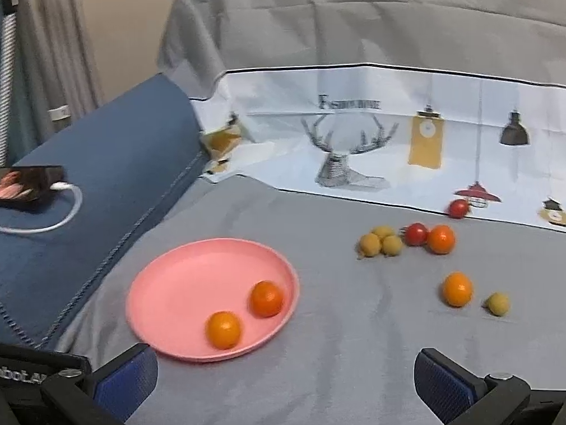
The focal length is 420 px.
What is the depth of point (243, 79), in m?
0.75
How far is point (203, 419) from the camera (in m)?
0.37
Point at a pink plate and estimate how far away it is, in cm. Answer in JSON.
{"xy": [184, 291], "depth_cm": 49.6}
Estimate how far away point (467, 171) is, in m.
0.68
